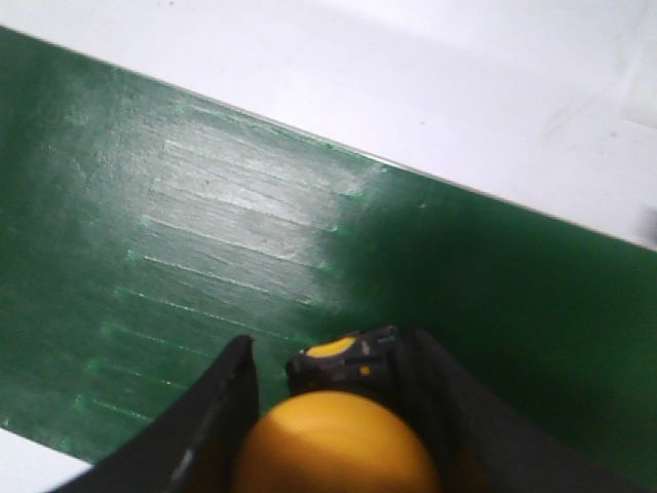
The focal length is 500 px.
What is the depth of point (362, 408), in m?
0.090
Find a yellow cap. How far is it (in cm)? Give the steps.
Pixel: (322, 442)
Edge pixels: (244, 442), (420, 442)
Span in the image = 420 - 244 = 176 px
Actual span ~ 3.1 cm
Distance from the camera = focal length * actual span / span in the image = 500 * 3.1 / 176 = 8.8 cm
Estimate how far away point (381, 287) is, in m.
0.186
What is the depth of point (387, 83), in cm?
25.9
